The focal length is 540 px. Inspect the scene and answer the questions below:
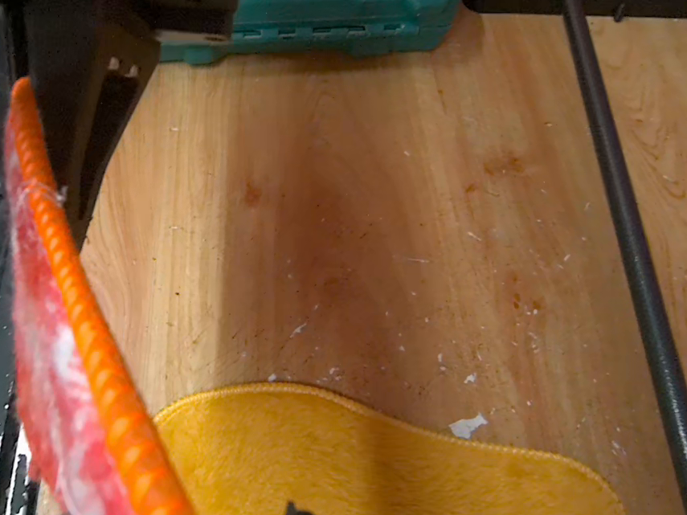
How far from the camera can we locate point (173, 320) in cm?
31.3

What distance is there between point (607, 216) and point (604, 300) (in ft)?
0.183

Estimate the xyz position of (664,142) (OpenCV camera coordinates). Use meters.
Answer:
(0.201, -0.073, 0.434)

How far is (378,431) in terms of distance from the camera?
1.018ft

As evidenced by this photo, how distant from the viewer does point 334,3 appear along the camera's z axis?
37.3 cm

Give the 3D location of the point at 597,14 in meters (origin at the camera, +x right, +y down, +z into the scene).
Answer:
(0.181, -0.173, 0.476)

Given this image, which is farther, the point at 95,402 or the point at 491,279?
the point at 491,279

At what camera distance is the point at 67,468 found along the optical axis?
0.256 ft

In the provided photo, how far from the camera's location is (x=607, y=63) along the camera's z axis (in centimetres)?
45.8

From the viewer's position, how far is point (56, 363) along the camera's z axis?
0.272 ft

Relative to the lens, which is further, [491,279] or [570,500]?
[491,279]

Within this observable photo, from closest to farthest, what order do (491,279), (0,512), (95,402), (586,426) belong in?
1. (95,402)
2. (0,512)
3. (586,426)
4. (491,279)

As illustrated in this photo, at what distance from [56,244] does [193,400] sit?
0.713 ft

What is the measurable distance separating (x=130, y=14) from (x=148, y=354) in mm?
205

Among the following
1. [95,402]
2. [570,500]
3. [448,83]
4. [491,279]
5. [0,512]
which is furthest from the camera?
[448,83]

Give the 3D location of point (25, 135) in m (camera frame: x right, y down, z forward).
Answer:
(-0.076, -0.027, 0.114)

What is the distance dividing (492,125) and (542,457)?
20.3 centimetres

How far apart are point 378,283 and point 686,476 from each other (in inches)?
6.68

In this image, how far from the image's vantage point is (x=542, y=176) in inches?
15.94

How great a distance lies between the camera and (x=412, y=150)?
39.5cm

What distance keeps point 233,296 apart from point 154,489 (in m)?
0.262

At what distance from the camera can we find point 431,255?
0.365 m
